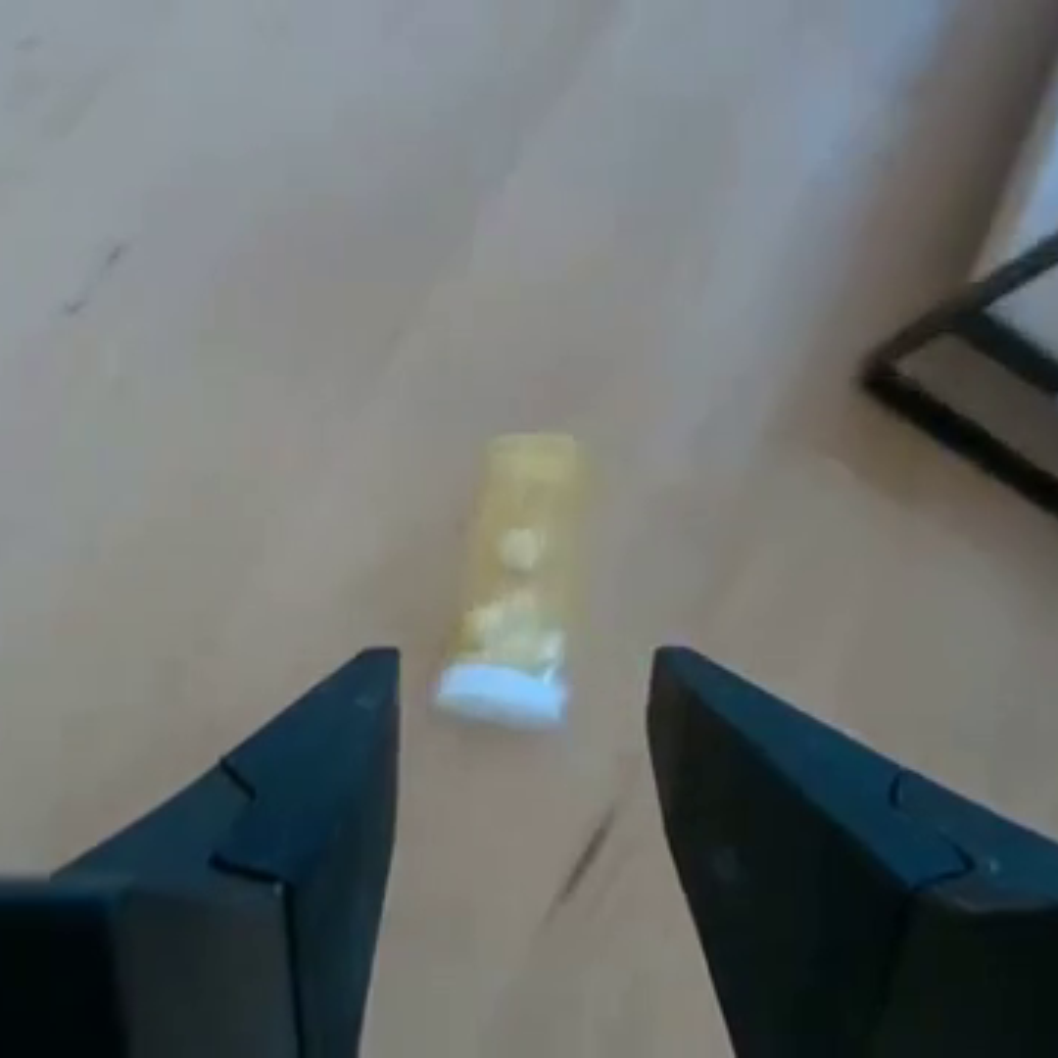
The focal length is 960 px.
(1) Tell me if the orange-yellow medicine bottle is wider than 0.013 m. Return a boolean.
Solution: true
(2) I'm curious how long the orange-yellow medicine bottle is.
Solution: approx. 0.071 m
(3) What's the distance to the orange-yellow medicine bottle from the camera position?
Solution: approx. 0.212 m
